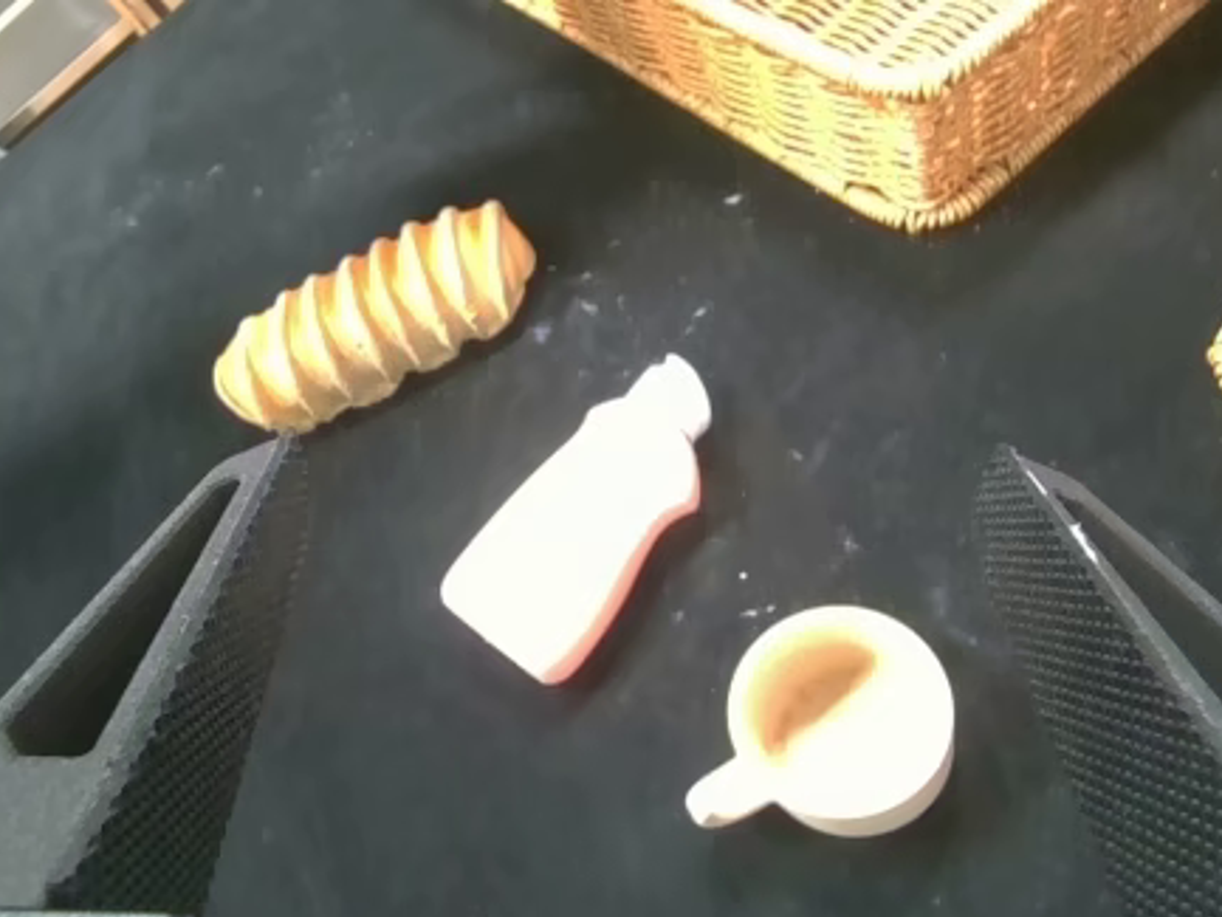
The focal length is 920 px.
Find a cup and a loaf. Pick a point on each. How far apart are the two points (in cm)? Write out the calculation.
Cup: pixel (839, 723), depth ≈ 26.7 cm
Loaf: pixel (376, 306), depth ≈ 37.2 cm
Difference in the image plane ≈ 21.5 cm
Depth difference = 37.2 - 26.7 = 10.5 cm
Straight-line distance = sqrt(difference in the image plane^2 + depth difference^2) = sqrt(21.5^2 + 10.5^2) = 23.9 cm
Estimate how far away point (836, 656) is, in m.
0.256
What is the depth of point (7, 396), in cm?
50.3
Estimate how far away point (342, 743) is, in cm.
32.8
